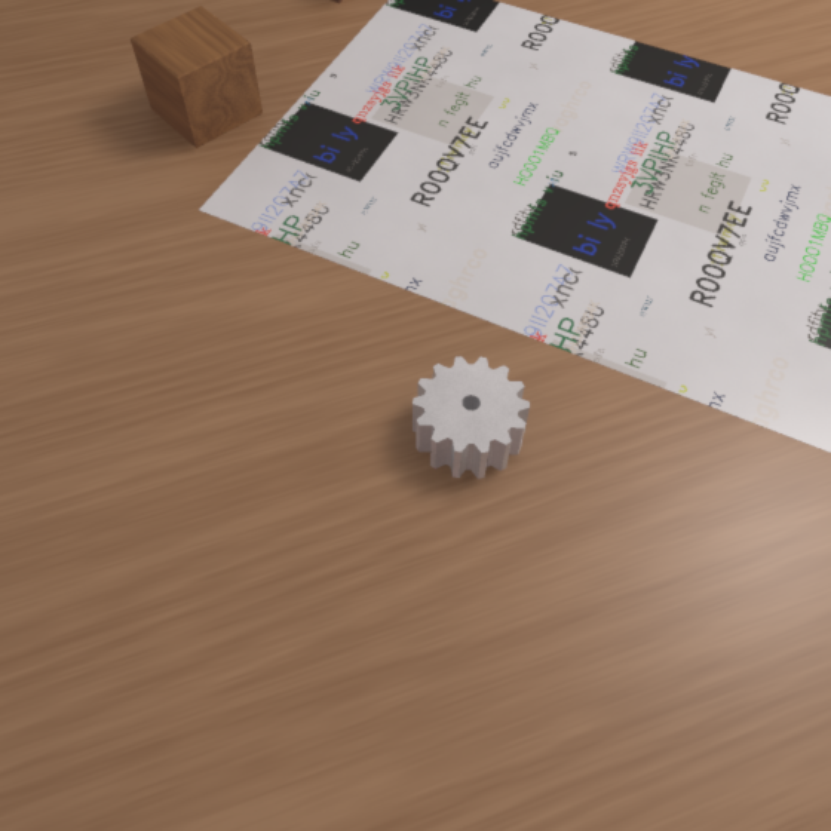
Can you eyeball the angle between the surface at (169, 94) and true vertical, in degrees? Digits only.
0
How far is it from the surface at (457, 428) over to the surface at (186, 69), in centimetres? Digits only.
20.9
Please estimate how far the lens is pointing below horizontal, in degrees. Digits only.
57
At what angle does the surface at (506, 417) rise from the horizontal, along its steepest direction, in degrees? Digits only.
0
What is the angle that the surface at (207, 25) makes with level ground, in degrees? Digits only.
0
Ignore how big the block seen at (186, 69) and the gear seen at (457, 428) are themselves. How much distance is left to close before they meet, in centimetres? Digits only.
17.8
